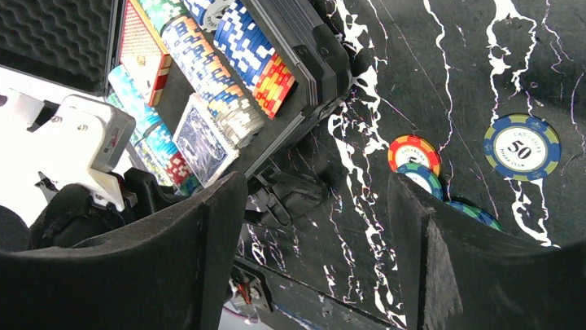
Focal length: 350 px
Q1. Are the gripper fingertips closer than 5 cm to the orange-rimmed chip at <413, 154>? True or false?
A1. false

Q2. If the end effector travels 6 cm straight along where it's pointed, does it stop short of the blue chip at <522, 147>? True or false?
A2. false

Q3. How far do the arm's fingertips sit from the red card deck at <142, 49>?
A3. Close to 10.5 in.

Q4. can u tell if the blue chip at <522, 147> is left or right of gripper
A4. Looks like right.

